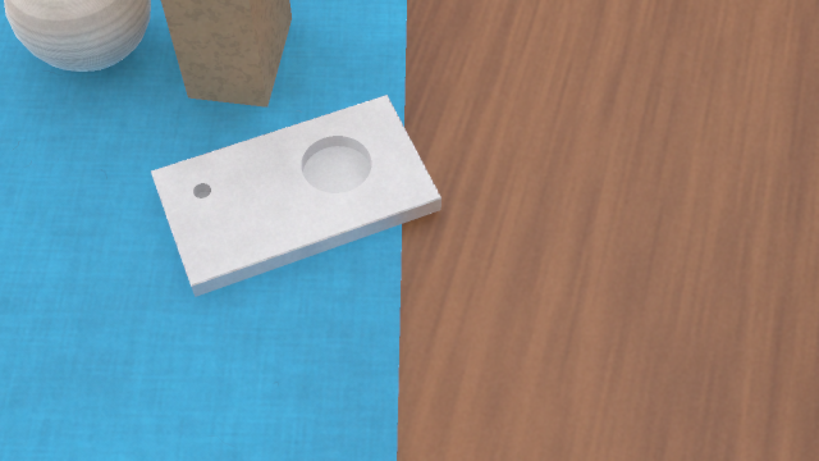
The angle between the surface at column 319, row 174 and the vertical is 90 degrees.
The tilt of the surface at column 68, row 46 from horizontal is 84 degrees.
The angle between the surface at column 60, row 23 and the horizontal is 63 degrees.
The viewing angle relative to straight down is 32 degrees.
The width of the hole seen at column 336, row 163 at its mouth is 3 centimeters.
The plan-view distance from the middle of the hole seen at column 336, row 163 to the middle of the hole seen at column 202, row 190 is 5 centimeters.
